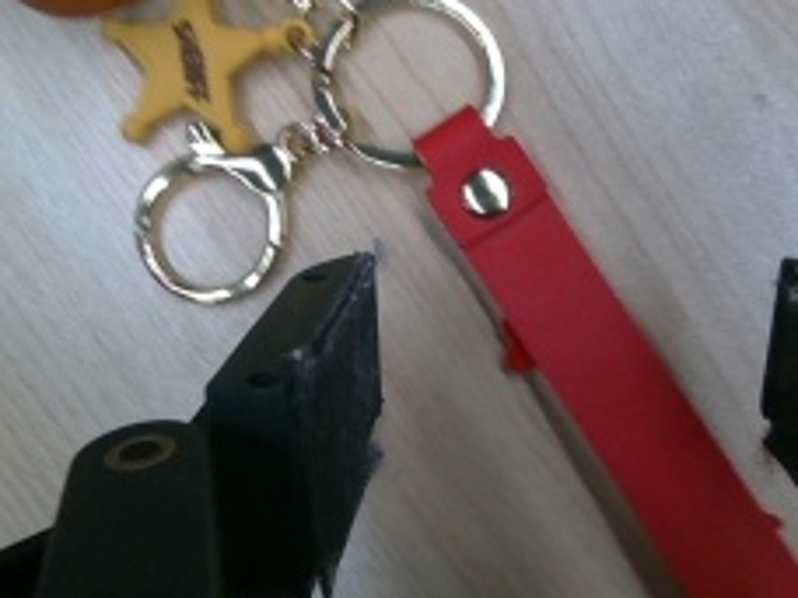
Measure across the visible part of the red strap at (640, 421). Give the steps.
True size ≈ 1.6 cm
Edge pixels: (595, 452), (679, 395)
Size in the image = √((679 − 595)² + (452 − 395)²) = 102 px
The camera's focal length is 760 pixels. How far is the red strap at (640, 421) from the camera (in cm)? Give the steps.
Depth = focal length × true size ÷ size in the image = 760 × 1.6 ÷ 102 = 11.9 cm
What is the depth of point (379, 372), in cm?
12.2
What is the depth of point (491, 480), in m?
0.12
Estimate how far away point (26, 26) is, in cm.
12.3
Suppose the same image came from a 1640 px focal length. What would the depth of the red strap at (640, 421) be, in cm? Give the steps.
Depth = focal length × true size ÷ size in the image = 1640 × 1.6 ÷ 102 = 25.7 cm
